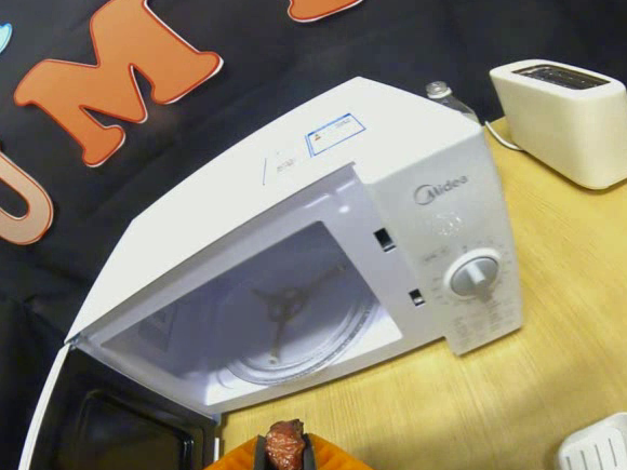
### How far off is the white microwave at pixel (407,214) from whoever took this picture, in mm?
191 millimeters

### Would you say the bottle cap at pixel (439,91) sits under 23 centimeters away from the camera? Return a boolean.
false

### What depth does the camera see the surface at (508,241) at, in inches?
8.0 inches

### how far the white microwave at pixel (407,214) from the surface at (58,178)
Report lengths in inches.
27.2 inches

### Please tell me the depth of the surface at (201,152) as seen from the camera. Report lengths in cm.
64.1 centimeters

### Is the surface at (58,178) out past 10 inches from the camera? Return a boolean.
true

